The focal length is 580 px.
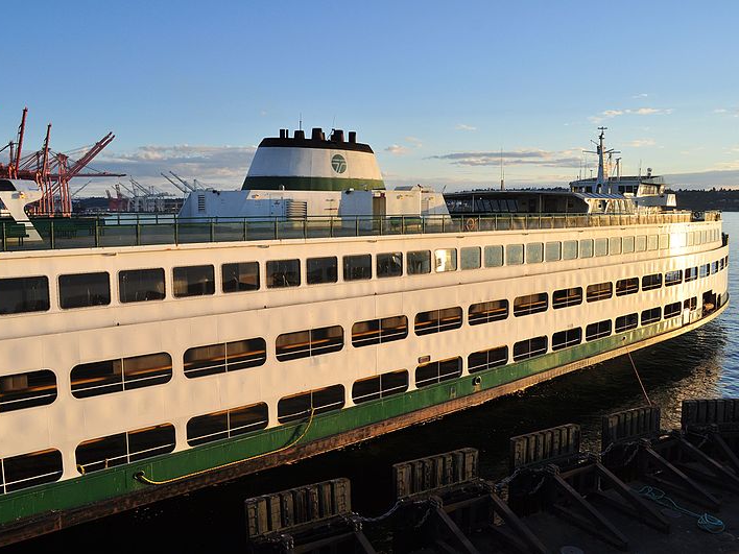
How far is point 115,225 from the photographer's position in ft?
53.1

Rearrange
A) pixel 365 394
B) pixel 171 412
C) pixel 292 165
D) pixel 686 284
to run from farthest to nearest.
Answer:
pixel 686 284
pixel 292 165
pixel 365 394
pixel 171 412

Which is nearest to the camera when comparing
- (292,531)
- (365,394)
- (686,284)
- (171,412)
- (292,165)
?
(292,531)

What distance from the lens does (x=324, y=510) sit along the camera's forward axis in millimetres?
14531

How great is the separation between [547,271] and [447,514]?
50.4ft

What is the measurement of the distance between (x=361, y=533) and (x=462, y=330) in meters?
11.2

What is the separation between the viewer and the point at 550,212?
40109mm

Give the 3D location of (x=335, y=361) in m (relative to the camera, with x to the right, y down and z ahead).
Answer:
(-1.17, 2.90, 19.96)

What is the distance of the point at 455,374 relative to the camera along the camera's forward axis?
23910 millimetres

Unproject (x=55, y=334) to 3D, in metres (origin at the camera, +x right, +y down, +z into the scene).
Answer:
(-8.02, 1.47, 14.67)

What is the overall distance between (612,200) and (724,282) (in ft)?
40.3

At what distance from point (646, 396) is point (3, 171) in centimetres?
4988

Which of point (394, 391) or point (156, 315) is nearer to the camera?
point (156, 315)

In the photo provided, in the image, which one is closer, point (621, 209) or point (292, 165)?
point (292, 165)

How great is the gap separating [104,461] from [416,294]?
12.0m

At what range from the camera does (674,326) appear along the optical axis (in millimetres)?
35796

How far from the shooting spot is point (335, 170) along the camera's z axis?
28.6 metres

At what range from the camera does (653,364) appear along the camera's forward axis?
35795mm

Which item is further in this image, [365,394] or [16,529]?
[365,394]

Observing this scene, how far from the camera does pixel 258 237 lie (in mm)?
18867

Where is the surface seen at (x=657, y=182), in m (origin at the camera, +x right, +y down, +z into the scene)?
(25.19, -8.33, 51.66)

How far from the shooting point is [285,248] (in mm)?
19014

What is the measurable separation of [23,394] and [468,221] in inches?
678
